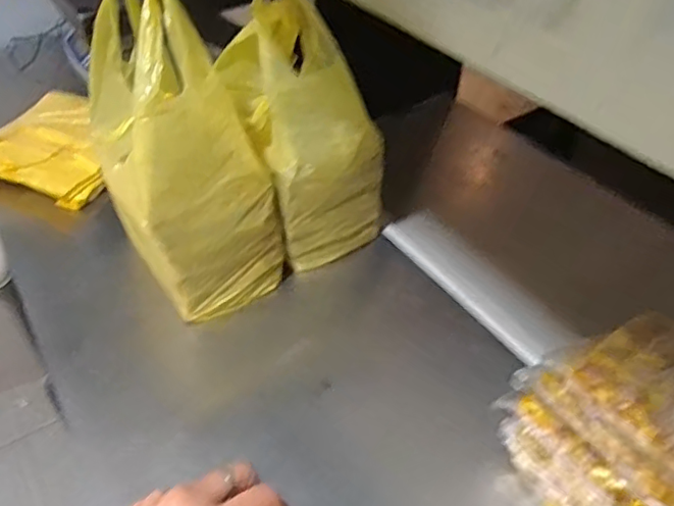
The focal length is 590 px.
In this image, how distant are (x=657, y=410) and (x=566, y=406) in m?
0.07

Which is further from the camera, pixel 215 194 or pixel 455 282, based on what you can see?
pixel 455 282

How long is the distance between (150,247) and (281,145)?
18.8 centimetres

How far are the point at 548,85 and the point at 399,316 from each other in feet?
1.02

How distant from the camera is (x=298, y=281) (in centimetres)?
78.2

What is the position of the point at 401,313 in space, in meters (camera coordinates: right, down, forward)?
(0.078, 0.077, 0.752)

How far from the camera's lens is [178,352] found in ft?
2.30

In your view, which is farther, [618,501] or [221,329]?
[221,329]

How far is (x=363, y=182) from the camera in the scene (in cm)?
74.4

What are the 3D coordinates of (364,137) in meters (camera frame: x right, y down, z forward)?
(0.029, -0.133, 0.700)

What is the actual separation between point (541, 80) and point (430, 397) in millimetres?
351

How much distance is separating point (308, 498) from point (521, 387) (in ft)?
0.76

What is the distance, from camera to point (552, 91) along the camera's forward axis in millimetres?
571

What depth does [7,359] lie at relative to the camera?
151.4cm

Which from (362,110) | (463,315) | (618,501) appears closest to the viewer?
(618,501)

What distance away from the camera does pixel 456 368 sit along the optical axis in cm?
71.1

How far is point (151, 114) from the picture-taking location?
22.63 inches

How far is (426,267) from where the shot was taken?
0.81 metres

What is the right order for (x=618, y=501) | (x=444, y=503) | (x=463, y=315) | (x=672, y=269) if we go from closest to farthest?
1. (x=618, y=501)
2. (x=444, y=503)
3. (x=463, y=315)
4. (x=672, y=269)

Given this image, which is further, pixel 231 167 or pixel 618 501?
pixel 231 167

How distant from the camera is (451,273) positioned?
2.709ft

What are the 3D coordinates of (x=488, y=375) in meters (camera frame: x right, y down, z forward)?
(0.174, 0.144, 0.708)

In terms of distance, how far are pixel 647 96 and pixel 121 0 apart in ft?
1.62
